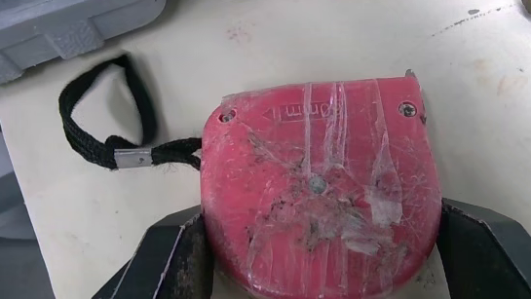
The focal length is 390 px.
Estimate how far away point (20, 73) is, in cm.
12.0
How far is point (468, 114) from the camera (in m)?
0.121
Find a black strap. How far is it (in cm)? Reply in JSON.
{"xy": [98, 153], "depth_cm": 10.6}
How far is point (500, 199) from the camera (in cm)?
10.8
